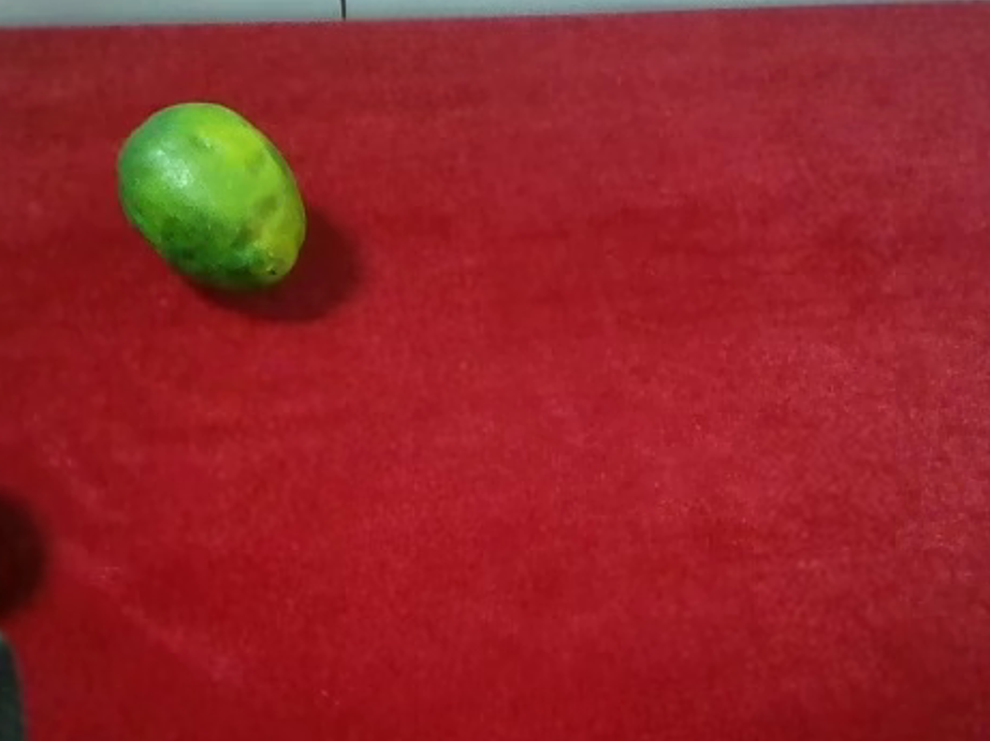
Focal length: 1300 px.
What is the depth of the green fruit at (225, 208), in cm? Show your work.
Actual span ≈ 8.0 cm
Edge pixels: (141, 124), (289, 271)
Apparent span = √((289 − 141)² + (271 − 124)²) = 209 px
Depth = focal length × actual span ÷ apparent span = 1300 × 8.0 ÷ 209 = 49.8 cm
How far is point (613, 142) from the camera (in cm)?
60.0
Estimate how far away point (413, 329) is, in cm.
51.9
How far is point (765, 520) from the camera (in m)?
0.465
